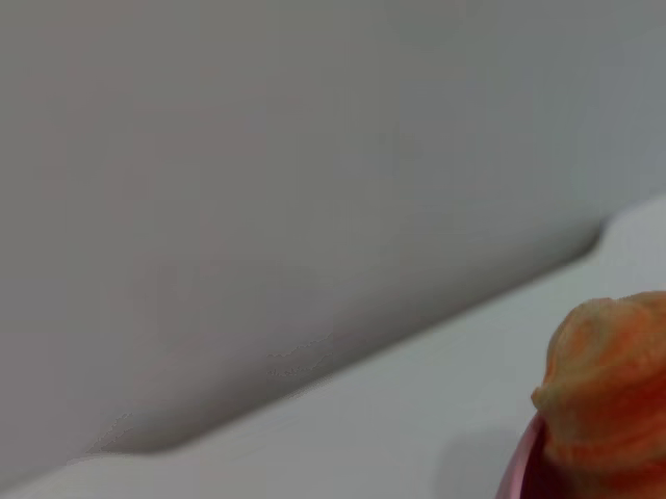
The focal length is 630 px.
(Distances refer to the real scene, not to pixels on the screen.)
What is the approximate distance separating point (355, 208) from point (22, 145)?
0.174 meters

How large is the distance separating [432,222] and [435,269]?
0.042m

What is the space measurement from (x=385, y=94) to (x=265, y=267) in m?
0.115

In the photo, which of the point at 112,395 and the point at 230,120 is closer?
the point at 230,120

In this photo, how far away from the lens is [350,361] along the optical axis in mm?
440

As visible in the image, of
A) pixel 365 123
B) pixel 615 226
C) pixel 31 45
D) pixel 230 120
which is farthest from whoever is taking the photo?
pixel 615 226

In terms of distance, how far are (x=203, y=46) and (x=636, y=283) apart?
32.7 centimetres

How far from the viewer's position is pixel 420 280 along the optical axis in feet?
1.398

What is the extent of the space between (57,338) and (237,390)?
12.3cm

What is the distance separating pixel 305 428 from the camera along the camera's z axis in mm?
375

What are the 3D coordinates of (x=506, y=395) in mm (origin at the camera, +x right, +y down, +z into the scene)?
(107, 85, 377)

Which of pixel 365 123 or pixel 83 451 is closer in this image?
pixel 365 123

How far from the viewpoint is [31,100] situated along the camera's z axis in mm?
254

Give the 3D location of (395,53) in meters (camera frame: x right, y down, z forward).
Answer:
(0.035, -0.099, 0.315)

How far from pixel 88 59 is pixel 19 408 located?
19.1cm

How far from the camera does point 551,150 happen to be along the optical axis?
410 millimetres

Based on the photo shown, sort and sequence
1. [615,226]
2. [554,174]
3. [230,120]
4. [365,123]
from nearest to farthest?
[230,120] < [365,123] < [554,174] < [615,226]

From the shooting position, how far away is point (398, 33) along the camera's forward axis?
310 millimetres

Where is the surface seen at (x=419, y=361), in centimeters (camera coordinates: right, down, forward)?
(6.0, 6.9, 40.3)

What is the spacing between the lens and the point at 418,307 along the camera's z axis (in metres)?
0.442

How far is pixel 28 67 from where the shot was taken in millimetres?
247

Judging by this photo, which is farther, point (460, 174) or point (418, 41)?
point (460, 174)

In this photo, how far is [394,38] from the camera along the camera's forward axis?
311 millimetres
